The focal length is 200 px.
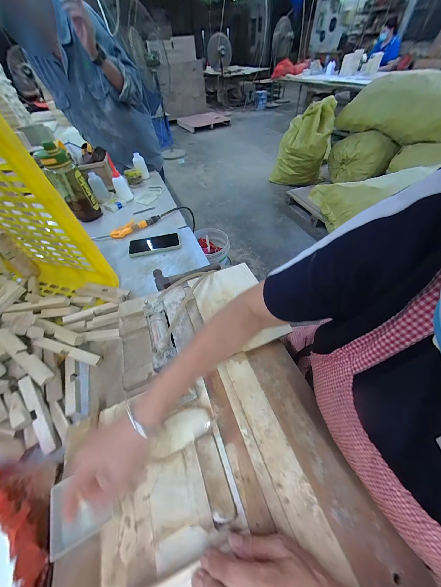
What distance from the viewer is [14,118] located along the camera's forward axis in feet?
4.853

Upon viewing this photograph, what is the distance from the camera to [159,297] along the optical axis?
426 millimetres

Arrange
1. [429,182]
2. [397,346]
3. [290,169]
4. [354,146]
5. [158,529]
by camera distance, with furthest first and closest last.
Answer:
[290,169] → [354,146] → [158,529] → [397,346] → [429,182]

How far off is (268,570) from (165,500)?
0.473 ft

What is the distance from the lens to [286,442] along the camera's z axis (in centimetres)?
29.8

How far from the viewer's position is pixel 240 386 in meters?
0.351

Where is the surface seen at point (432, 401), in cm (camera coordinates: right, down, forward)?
(16.6, 8.4, 15.4)

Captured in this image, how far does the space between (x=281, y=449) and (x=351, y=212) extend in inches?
56.62

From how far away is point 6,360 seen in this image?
0.376 m

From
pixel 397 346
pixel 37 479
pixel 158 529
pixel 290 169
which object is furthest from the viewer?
pixel 290 169

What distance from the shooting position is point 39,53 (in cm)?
78.6

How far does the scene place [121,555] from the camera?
0.240 metres

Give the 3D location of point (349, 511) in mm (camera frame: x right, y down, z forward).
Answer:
(176, 298, 268)

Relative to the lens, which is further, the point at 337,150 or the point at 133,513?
the point at 337,150

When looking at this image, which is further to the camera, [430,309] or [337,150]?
[337,150]

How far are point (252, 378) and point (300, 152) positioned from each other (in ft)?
7.653

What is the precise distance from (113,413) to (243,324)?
270 millimetres

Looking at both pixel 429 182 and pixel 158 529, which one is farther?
pixel 158 529

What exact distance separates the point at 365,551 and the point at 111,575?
309 mm

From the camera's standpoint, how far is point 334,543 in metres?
0.237

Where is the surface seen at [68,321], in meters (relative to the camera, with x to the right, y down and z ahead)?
(-0.354, 0.066, 0.457)

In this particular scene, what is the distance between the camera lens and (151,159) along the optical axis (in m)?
1.145

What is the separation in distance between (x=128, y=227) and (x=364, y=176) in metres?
2.288
